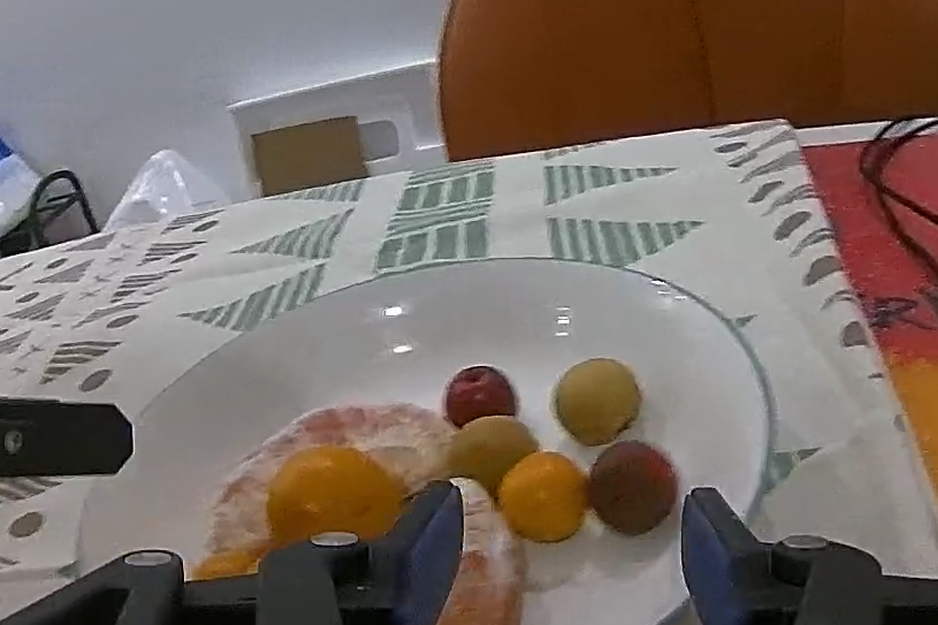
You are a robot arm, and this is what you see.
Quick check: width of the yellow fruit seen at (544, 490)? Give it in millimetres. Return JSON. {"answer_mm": 25}
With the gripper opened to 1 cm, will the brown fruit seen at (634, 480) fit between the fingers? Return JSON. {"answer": false}
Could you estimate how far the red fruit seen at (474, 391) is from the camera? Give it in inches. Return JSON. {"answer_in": 11.1}
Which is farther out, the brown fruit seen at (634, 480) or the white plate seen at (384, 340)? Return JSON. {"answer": "white plate"}
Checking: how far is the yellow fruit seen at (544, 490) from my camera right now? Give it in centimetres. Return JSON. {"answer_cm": 23.3}
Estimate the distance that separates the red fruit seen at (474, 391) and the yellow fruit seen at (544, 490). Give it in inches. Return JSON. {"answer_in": 2.4}
